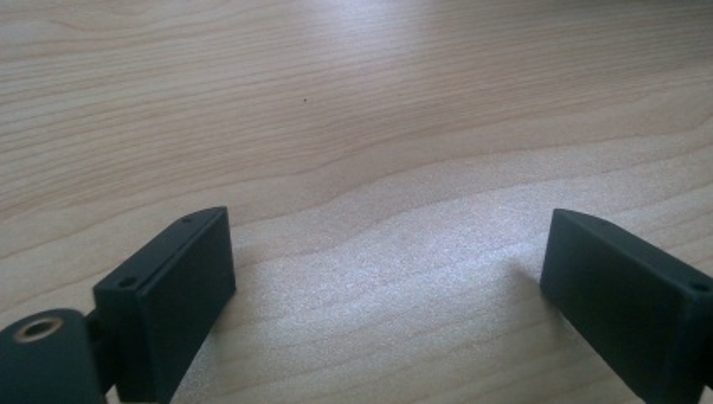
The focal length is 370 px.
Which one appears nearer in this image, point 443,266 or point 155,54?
point 443,266

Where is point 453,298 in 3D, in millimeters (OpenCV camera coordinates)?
(26, 26, 99)

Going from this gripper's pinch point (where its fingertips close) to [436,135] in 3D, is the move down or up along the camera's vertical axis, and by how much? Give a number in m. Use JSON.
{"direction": "up", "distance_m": 0.030}

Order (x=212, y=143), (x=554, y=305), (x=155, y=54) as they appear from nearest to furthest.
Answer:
(x=554, y=305) < (x=212, y=143) < (x=155, y=54)

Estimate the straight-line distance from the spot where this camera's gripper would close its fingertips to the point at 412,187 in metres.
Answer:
0.015

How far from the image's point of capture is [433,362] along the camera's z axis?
0.300 feet

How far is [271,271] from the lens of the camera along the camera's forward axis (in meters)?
0.102

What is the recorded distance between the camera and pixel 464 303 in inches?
3.86

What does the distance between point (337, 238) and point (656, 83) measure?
13.4 centimetres

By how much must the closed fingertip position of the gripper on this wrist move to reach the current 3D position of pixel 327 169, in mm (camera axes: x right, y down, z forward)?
(-19, -18, 4)

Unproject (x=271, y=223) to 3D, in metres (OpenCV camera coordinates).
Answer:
(-0.025, 0.006, 0.109)

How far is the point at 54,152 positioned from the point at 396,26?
5.28 inches

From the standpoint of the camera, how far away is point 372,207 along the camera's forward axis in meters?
0.111

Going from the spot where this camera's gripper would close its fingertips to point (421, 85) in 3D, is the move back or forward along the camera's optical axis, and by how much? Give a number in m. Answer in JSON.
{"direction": "forward", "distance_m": 0.022}

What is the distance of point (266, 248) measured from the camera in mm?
105

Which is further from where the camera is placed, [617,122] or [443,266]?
[617,122]

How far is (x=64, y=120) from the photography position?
0.419 feet

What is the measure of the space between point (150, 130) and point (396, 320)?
0.103 m

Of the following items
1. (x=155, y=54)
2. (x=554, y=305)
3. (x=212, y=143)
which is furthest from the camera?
(x=155, y=54)

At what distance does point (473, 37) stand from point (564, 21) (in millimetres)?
42

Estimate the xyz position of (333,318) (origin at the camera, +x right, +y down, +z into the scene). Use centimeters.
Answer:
(-0.6, 3.1, 9.6)

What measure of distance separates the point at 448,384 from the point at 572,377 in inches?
1.22

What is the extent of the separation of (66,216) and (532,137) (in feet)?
0.496

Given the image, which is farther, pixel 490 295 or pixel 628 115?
pixel 628 115

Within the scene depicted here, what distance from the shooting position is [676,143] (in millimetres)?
123

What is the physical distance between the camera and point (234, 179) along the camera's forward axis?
11.6cm

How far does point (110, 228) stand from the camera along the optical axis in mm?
108
